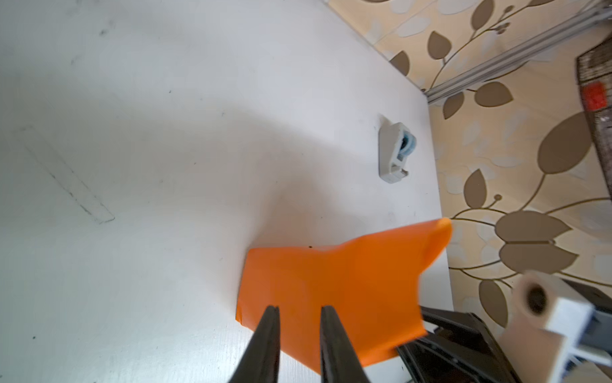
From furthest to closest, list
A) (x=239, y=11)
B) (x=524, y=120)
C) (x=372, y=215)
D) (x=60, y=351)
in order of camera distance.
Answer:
(x=524, y=120), (x=372, y=215), (x=239, y=11), (x=60, y=351)

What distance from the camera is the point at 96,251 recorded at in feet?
0.62

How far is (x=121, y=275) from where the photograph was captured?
0.647 ft

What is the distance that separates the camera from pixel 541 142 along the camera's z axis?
1.910 ft

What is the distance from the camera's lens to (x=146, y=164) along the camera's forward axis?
0.734ft

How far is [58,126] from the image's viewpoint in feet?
0.62

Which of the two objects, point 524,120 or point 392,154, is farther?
point 524,120

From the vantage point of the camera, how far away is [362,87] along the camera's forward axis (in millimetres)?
510

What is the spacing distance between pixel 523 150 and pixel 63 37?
0.90 m

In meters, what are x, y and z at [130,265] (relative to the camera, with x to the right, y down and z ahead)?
(-0.163, 0.064, 0.202)

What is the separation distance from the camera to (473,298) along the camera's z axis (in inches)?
25.46

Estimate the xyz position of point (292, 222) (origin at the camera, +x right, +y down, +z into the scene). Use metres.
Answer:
(-0.020, 0.043, 0.324)

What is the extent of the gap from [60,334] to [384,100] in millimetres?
640

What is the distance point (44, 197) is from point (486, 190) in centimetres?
87.8

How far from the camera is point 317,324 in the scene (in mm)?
162

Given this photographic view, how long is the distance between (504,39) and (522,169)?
12.67 inches

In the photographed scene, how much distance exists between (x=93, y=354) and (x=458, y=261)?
81.6 centimetres

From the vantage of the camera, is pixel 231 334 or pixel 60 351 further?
pixel 231 334

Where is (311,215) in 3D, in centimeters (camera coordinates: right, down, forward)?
(0.8, 3.5, 34.9)

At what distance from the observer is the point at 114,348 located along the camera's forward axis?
18.6 cm

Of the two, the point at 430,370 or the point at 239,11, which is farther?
the point at 239,11

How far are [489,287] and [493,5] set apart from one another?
2.142ft

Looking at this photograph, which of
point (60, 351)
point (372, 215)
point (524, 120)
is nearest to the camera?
point (60, 351)
